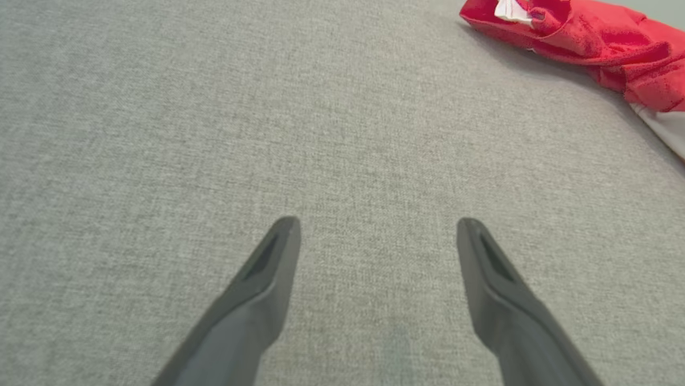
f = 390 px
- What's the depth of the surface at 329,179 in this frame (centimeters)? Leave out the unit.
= 16.1
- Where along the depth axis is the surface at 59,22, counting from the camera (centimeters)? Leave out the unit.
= 19.1
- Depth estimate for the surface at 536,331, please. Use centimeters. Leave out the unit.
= 6.7
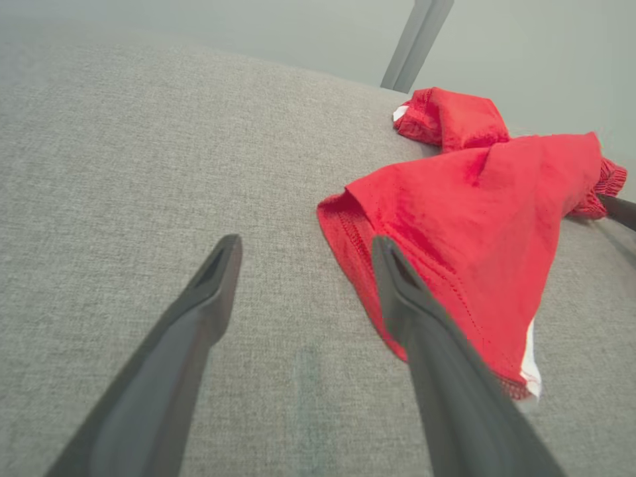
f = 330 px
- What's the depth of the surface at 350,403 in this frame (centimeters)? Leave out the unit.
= 13.5
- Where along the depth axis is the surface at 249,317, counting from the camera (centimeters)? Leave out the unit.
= 14.2
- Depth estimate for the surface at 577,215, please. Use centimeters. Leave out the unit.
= 27.9
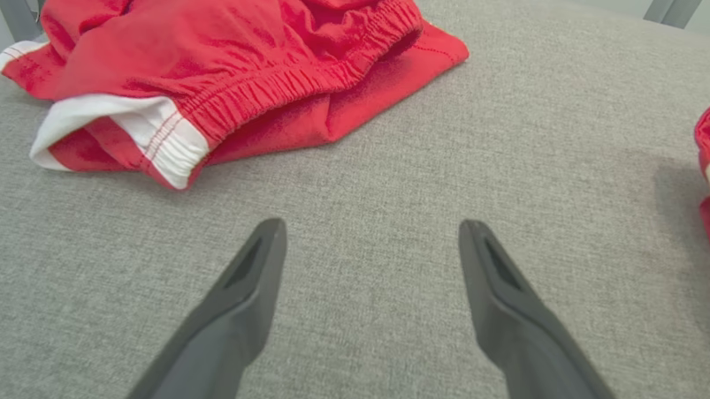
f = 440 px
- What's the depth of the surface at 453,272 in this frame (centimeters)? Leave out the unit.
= 16.6
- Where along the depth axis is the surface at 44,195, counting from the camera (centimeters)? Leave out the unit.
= 17.4
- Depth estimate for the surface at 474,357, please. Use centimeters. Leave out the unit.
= 14.7
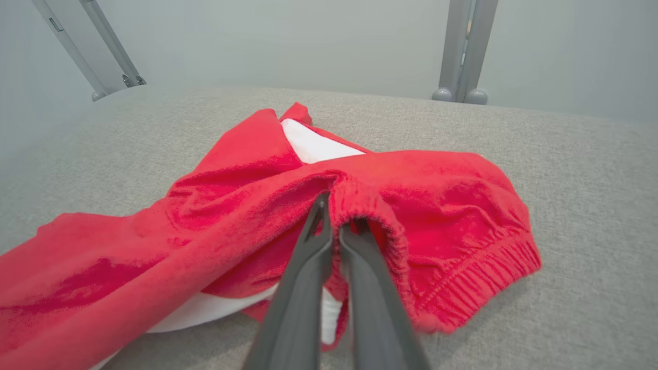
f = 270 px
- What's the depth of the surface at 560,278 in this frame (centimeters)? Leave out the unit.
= 14.4
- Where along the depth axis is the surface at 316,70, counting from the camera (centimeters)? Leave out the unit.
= 62.8
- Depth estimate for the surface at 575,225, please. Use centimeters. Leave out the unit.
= 16.4
